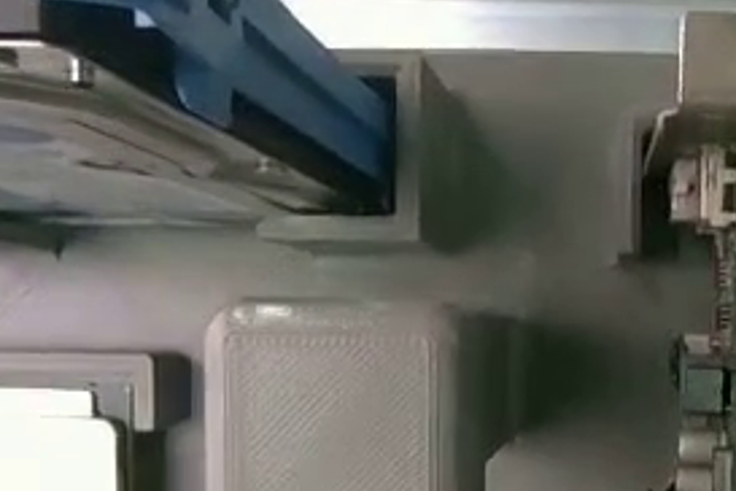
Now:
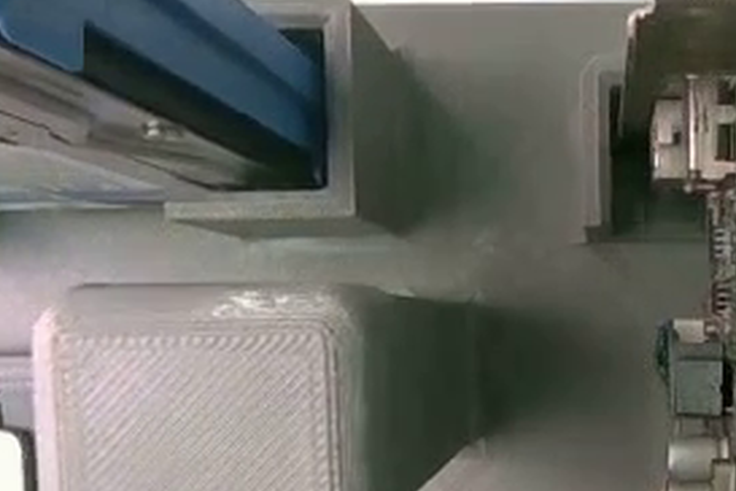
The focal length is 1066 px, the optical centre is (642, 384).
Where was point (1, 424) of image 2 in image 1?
[97, 413]
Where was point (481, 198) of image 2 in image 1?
[525, 223]
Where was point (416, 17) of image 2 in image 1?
[469, 62]
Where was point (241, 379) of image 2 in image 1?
[366, 373]
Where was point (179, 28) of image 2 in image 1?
[293, 86]
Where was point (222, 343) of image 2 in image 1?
[352, 346]
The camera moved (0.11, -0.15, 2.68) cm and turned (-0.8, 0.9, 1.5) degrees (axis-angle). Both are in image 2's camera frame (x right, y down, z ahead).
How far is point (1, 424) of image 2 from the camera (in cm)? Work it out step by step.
Match in image 1: (97, 413)
Lens distortion: too large to triangulate
Depth by eye ≈ 21.1 cm
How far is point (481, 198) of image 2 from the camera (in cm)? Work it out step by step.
Match in image 1: (525, 223)
Lens distortion: small
With the camera's turn undone = (525, 223) rotated by (0.8, -0.9, -1.5) degrees = (503, 211)
Parallax in x = 503 − 481 = 22 px
Pixels from centre = 503 − 642 = -139 px
Depth = (focal length × move right − pixels from centre × move ahead) / parallax = (1066 × 0.11 − (-139) × 2.68) / 22 = (117.26 − (-372.52)) / 22 = 489.78 / 22 = 22.3 cm
